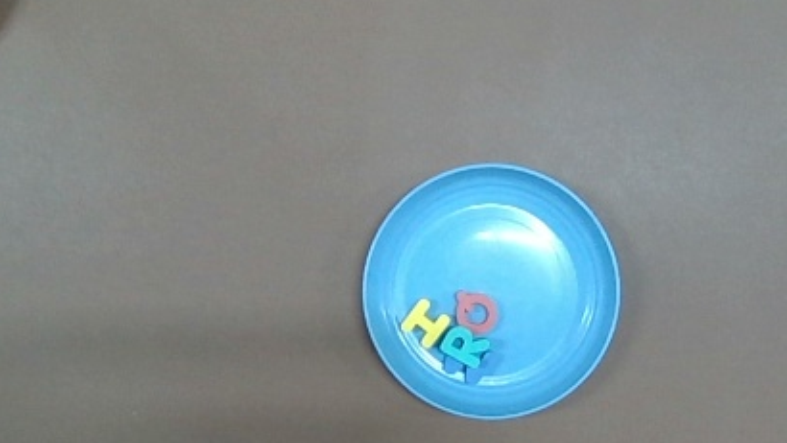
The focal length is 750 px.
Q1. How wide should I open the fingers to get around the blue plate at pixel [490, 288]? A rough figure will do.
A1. Roughly 8 inches.

